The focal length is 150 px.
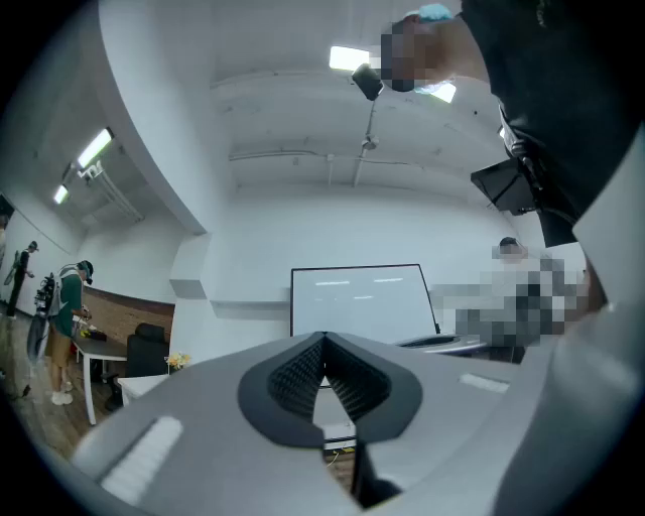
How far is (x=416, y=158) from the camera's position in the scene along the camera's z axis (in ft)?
6.103

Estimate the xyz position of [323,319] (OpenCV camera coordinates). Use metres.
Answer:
(0.007, 0.467, 1.093)

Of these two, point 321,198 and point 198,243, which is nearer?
point 198,243

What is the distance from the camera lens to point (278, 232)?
1.616 meters

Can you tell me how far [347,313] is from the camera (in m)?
1.124

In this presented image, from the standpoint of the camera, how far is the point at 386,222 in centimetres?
179.8

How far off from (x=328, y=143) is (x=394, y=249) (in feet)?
5.207

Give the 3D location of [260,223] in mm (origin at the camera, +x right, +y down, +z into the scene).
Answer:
(-708, -398, 1664)

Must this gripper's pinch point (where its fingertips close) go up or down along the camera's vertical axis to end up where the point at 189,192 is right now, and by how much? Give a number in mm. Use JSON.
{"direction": "up", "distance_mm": 628}

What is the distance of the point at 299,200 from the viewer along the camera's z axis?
1.873 meters

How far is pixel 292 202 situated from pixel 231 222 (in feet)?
2.608

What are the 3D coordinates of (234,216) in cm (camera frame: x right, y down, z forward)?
(-108.2, -51.4, 169.8)

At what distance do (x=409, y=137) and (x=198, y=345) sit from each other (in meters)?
3.373

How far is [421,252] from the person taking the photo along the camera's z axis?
162.3cm

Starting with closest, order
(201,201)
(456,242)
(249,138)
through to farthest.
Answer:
(201,201) < (249,138) < (456,242)

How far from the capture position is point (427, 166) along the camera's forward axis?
1.792 metres

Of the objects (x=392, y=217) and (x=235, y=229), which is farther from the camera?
(x=392, y=217)

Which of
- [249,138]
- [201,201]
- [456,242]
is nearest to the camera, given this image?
[201,201]

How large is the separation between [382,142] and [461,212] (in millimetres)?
1877

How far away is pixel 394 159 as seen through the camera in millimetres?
1760

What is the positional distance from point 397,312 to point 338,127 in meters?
2.146

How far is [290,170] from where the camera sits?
1864mm

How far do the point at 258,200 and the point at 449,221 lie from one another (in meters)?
2.846

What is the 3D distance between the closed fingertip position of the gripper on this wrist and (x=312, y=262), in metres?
1.365

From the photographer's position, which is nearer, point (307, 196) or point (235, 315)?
point (235, 315)

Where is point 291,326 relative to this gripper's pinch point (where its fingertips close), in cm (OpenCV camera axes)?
(-23.1, 45.0, 94.6)

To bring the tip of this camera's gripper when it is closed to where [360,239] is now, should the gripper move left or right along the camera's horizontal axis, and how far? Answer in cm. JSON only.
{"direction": "right", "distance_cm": 41.2}
